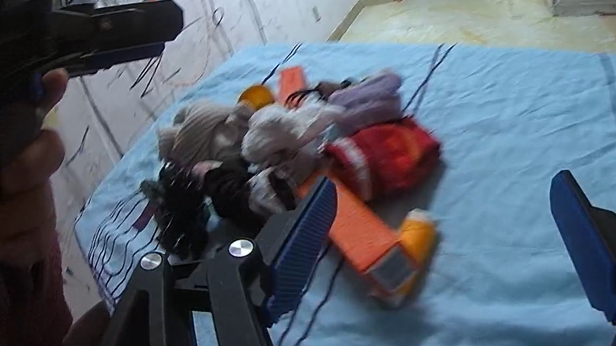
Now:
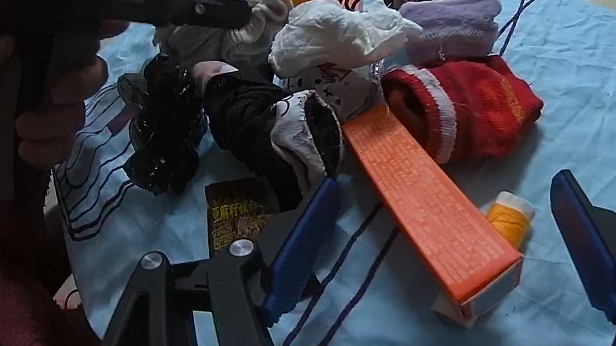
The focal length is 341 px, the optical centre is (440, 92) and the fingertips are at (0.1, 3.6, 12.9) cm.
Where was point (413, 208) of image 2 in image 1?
[344, 233]
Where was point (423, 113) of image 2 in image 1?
[344, 168]
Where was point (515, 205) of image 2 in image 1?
[420, 218]
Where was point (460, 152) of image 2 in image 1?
[376, 190]
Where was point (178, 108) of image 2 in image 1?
[186, 198]
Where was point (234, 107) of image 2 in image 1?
[224, 186]
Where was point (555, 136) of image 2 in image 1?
[458, 164]
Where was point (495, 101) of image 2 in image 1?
[399, 149]
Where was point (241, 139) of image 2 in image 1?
[232, 205]
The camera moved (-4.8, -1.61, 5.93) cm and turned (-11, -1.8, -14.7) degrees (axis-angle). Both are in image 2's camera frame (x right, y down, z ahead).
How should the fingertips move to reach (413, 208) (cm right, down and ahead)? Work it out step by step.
In image 1: (344, 233)
Lens distortion: too large to triangulate
Depth by eye: about 10.5 cm
Right of the camera = (x - centre x) * depth / focal length = (413 - 440) * 10.5 / 341 = -0.8 cm
Down from the camera = (y - centre y) * depth / focal length = (208 - 92) * 10.5 / 341 = 3.6 cm
Offset = (right, down, depth) - fingertips = (-0.8, 3.6, 10.5) - (0.1, 3.6, 12.9) = (-0.9, 0.0, -2.4) cm
Between the fingers? yes
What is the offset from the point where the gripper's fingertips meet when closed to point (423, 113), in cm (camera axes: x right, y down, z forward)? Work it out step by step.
In image 1: (344, 168)
Lens distortion: too large to triangulate
Depth by eye: about 14.4 cm
Right of the camera = (x - centre x) * depth / focal length = (423 - 440) * 14.4 / 341 = -0.7 cm
Down from the camera = (y - centre y) * depth / focal length = (113 - 92) * 14.4 / 341 = 0.9 cm
Offset = (right, down, depth) - fingertips = (-0.7, 0.9, 14.4) - (0.1, 3.6, 12.9) = (-0.8, -2.7, 1.5) cm
Between the fingers? no
